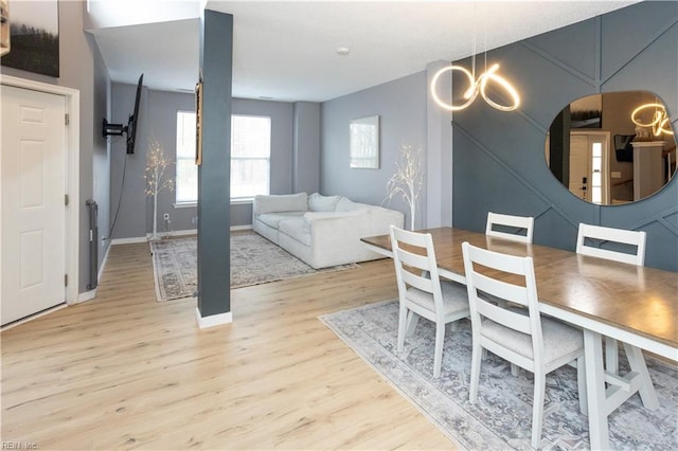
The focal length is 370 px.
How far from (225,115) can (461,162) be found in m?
2.96

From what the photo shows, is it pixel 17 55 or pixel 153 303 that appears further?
pixel 153 303

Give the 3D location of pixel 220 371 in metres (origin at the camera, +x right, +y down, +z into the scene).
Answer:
(-0.79, 0.98, 2.47)

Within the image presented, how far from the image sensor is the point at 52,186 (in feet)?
11.0

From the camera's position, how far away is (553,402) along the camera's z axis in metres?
2.14

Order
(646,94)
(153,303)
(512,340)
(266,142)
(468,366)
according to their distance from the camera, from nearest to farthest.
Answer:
(512,340)
(468,366)
(646,94)
(153,303)
(266,142)

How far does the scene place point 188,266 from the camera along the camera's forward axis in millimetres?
4996

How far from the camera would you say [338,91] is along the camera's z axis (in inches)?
263

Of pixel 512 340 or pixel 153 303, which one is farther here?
pixel 153 303

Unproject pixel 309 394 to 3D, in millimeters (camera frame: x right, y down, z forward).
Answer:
(-175, 1016, 2221)

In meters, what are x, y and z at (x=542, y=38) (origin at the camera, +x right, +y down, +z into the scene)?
(2.01, -1.85, 3.64)

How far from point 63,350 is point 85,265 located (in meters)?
1.27

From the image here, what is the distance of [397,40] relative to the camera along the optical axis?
12.6ft

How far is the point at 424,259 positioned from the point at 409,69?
138 inches

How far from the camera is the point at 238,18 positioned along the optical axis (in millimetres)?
3281

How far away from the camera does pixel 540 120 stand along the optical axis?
3730 mm

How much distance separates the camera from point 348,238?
5066 millimetres

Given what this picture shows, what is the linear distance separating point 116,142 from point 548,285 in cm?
666

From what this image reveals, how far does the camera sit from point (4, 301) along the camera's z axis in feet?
9.86

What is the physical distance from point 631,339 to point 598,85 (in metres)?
2.72

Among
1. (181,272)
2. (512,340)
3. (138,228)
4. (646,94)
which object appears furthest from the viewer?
(138,228)

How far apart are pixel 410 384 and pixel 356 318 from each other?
1083mm
